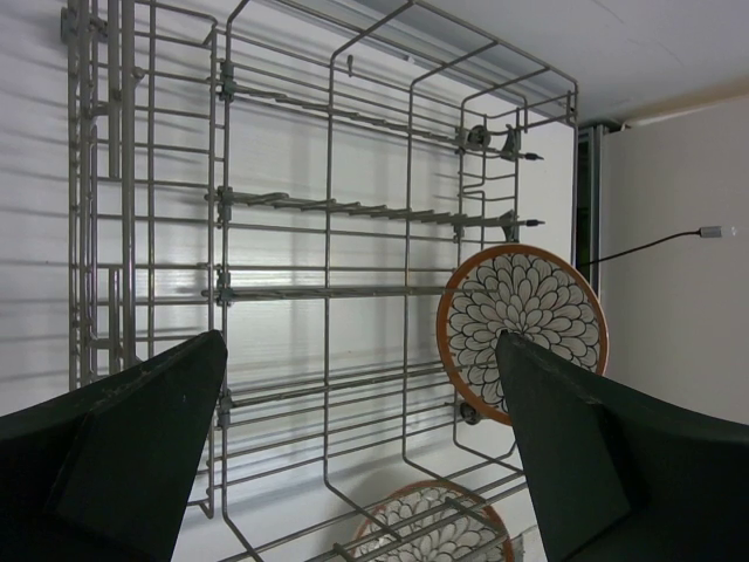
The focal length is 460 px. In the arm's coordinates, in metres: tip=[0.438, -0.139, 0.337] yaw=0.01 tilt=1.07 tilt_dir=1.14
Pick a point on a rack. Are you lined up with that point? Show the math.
Rack: at (219, 79)
Where the gripper would land if lowered straight down: (147, 316)
Error right in the image ≈ 0.056 m
Error up in the image ≈ 0.222 m
Image right, in the arm's axes = (cos(yaw), sin(yaw)) = (cos(0.01), sin(0.01)) = (1.000, 0.010)
Image up, in the arm's axes = (-sin(yaw), cos(yaw)) = (-0.010, 1.000)
Move = error right · image right + error up · image up = 0.056 · (1.000, 0.010) + 0.222 · (-0.010, 1.000) = (0.054, 0.223) m
Target = tip + move = (0.438, -0.139) + (0.054, 0.223) = (0.492, 0.084) m
Distance to move = √(0.054² + 0.223²) = 0.229 m
Lined up (within 0.02 m)? 0.229 ≥ 0.02, so no
